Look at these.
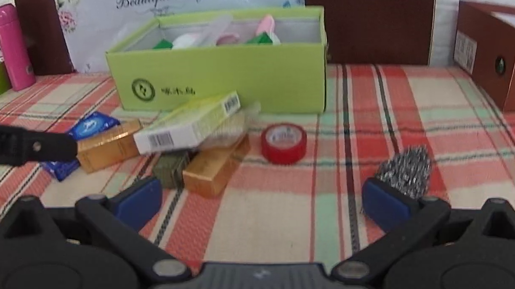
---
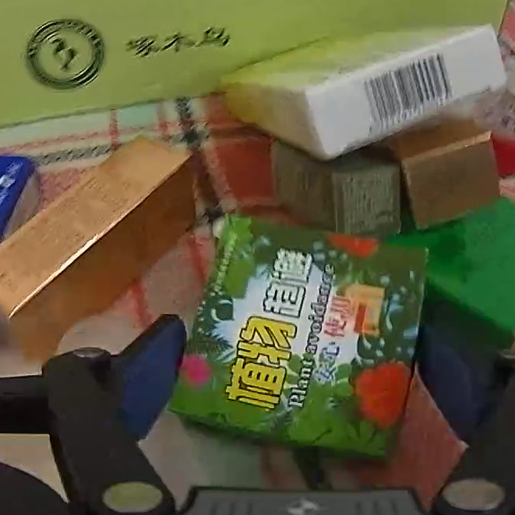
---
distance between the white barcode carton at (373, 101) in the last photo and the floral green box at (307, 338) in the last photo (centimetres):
6.7
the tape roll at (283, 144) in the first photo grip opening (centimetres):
4.5
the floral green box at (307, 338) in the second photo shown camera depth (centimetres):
14.0
